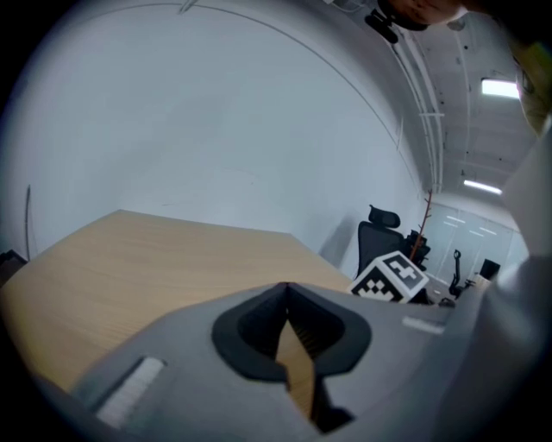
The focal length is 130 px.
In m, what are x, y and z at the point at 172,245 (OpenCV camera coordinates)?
(-0.336, 0.082, 0.342)

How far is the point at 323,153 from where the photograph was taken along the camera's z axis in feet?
2.550

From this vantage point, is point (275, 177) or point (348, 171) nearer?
point (275, 177)

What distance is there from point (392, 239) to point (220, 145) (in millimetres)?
1334

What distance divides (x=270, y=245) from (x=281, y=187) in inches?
13.22

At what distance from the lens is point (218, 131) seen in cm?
50.2

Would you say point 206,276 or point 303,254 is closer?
point 206,276

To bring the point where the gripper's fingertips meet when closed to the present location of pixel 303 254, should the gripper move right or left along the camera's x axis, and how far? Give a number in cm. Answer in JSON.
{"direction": "right", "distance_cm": 10.3}

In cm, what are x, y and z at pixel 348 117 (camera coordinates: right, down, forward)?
(53.0, -78.5, 78.0)

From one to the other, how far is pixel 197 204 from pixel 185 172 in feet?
0.516

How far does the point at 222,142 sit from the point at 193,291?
1.959 ft

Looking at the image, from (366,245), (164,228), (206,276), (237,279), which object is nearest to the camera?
(206,276)

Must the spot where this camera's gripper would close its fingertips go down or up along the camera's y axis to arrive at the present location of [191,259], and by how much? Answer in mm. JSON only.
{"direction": "down", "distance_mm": 58}

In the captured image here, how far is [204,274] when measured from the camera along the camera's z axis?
283mm

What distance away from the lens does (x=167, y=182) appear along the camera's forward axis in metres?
0.468

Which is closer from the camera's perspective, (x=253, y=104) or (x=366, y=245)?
(x=253, y=104)

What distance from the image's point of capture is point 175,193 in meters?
0.497

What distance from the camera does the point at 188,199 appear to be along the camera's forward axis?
0.531 metres

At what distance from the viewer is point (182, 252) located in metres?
0.330

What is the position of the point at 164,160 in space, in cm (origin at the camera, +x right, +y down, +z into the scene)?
(-50.6, -26.4, 43.5)

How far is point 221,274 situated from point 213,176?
454 mm

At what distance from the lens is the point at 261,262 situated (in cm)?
42.0

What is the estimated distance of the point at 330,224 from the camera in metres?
0.987

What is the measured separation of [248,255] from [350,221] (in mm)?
1009

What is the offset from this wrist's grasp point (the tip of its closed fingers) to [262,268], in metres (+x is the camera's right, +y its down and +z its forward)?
(-0.060, 0.099, 0.284)

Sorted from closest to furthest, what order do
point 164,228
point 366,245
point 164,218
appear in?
point 164,228, point 164,218, point 366,245

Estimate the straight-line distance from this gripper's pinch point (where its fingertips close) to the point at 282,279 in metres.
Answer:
0.283
